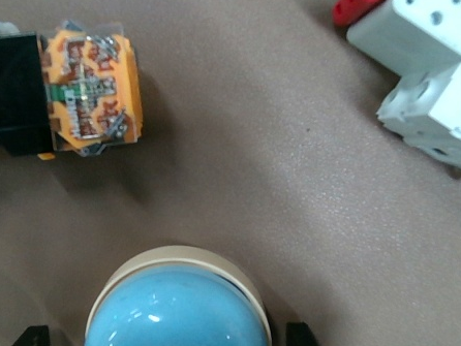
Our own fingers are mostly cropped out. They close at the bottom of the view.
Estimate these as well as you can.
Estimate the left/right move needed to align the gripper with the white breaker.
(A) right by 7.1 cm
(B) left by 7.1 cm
(A)
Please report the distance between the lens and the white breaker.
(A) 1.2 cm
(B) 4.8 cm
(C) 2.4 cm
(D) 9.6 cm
(D)
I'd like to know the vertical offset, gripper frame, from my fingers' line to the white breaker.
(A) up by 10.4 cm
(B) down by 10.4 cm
(A)
